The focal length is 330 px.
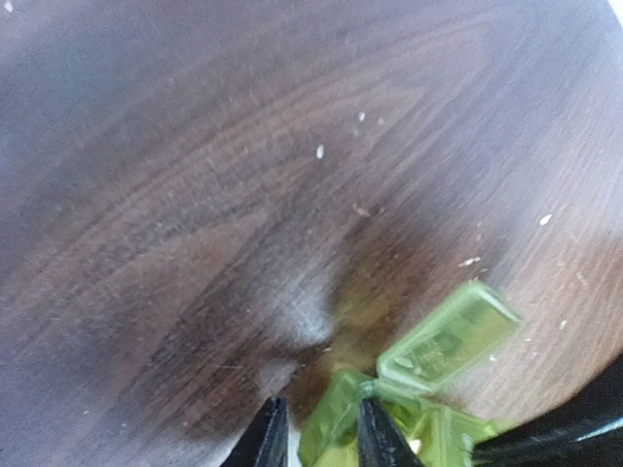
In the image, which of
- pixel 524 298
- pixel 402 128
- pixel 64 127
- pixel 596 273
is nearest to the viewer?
pixel 64 127

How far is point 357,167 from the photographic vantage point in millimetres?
112

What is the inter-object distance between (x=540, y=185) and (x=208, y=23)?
6.69 inches

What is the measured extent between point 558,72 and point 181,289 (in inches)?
9.54

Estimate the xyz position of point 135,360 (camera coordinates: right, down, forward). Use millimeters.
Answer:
(-60, 38, 90)

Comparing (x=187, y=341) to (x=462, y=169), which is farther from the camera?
(x=462, y=169)

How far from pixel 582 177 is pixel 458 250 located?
0.123 meters

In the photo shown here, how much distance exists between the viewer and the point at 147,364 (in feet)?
0.300

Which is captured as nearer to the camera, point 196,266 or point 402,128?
point 196,266

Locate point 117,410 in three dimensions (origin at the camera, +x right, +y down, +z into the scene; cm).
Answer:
(-6.9, 5.7, 8.7)

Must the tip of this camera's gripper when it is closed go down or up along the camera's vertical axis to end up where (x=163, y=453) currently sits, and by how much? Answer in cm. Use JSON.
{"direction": "down", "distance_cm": 2.2}

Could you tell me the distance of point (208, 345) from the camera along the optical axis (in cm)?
9.8

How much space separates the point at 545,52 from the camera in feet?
0.497

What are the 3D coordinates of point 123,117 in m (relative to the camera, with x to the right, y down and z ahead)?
(-0.064, -0.041, 0.088)

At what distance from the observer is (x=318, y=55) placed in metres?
0.107

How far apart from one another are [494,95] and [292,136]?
105 millimetres

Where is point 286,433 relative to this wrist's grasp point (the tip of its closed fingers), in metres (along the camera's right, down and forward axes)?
(-0.012, 0.010, 0.004)

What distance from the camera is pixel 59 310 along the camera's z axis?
0.082m

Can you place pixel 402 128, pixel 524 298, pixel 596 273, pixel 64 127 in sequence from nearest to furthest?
pixel 64 127 < pixel 402 128 < pixel 524 298 < pixel 596 273

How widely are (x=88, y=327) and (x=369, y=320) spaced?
0.317 feet

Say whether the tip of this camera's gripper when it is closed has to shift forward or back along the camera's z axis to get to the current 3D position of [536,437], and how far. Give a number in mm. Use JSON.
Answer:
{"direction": "back", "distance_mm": 31}

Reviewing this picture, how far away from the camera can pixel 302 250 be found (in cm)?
10.6

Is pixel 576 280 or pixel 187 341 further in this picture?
pixel 576 280

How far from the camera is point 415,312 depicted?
120mm

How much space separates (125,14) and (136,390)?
5.27 inches

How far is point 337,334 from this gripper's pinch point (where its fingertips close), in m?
0.028

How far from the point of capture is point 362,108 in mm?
113
